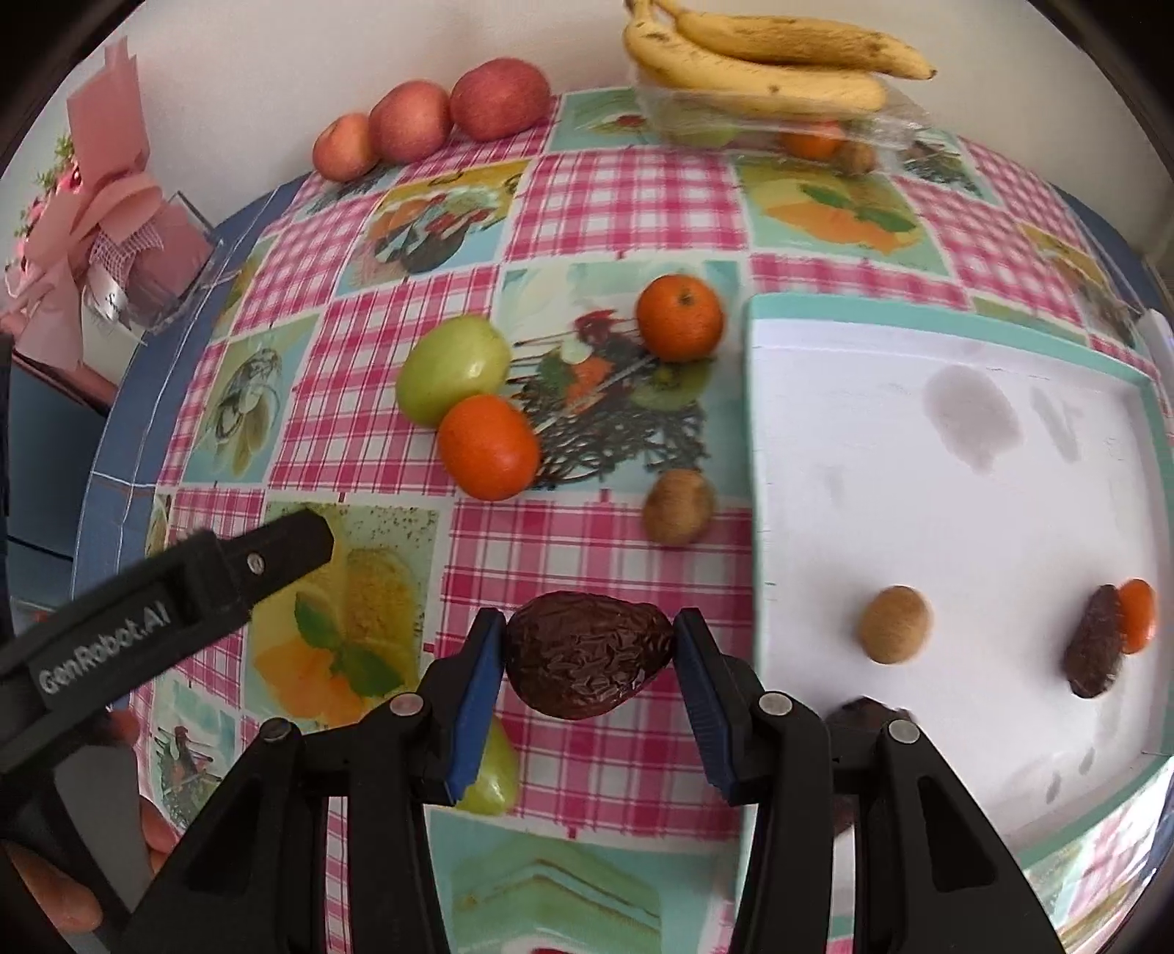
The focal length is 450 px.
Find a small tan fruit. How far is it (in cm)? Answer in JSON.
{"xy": [894, 624], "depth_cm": 11.4}
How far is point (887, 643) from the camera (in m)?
0.114
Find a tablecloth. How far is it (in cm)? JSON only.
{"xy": [602, 183], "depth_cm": 21.6}
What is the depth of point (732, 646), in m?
0.146
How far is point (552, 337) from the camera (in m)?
0.194
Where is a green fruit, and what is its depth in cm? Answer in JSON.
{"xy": [453, 366], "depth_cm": 15.9}
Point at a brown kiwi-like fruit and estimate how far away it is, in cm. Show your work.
Pixel: (678, 505)
Opposite edges: (679, 468), (679, 547)
Apparent size = 547 - 468 = 79 px
Physical size ≈ 2.6 cm
Depth = focal length * physical size / apparent size = 450 * 2.6 / 79 = 14.8 cm
